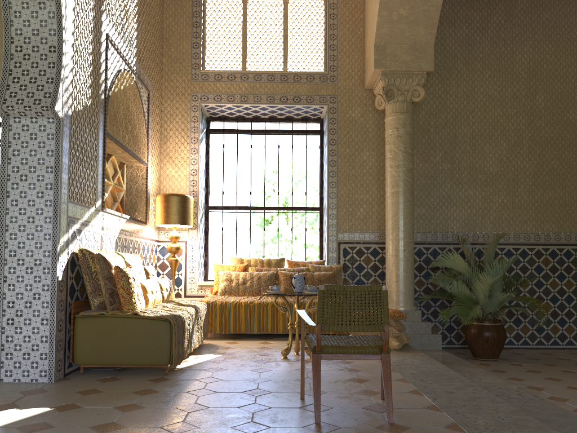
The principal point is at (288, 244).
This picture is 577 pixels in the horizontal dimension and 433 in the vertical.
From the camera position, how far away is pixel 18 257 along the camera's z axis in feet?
19.1

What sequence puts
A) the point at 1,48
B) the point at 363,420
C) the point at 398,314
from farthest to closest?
1. the point at 1,48
2. the point at 398,314
3. the point at 363,420

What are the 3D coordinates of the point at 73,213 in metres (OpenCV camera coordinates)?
(-2.73, -0.39, 6.34)

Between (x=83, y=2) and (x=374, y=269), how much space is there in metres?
7.35

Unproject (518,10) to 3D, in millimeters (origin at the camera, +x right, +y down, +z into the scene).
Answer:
(5198, -5280, 11266)

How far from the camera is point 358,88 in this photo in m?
11.1

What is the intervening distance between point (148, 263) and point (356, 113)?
5.54 meters

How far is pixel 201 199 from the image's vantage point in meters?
11.3

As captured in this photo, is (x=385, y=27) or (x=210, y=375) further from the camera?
(x=385, y=27)

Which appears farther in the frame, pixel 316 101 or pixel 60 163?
pixel 316 101

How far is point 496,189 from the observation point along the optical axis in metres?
11.1

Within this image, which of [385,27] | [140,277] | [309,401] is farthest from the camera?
[385,27]

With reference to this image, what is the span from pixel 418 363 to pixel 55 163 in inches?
217

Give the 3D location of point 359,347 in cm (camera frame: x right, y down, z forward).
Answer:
(65, 95, 460)

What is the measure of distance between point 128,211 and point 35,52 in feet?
12.5

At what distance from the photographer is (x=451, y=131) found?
11.1 m

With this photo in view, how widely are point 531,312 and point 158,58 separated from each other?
32.1 ft

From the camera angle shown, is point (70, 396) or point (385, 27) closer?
point (70, 396)

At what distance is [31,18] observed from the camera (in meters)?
5.91

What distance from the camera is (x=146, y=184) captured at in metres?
9.80

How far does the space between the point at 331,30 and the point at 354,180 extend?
3412 mm

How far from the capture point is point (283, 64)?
1135cm

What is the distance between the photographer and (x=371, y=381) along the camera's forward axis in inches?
237
